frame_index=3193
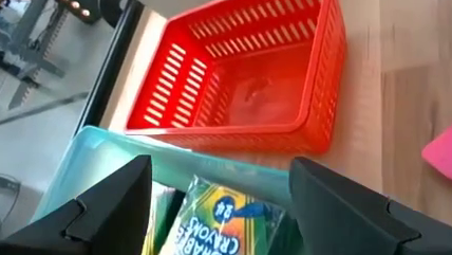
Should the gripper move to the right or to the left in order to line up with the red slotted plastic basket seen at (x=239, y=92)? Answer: right
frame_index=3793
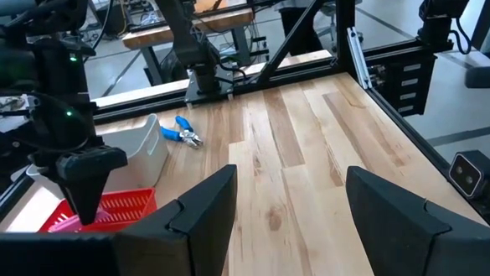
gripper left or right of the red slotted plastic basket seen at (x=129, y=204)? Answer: right
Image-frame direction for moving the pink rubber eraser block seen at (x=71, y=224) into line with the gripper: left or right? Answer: right
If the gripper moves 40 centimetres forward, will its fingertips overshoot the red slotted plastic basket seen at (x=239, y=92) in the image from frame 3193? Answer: yes
